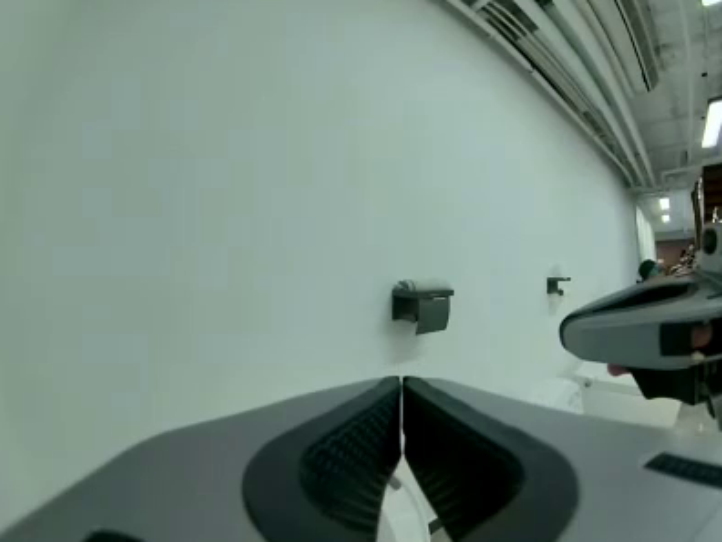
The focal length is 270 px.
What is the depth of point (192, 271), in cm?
53.8
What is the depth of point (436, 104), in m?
1.04
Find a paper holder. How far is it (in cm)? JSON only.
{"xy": [423, 305], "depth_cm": 78.4}
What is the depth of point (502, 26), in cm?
132.5
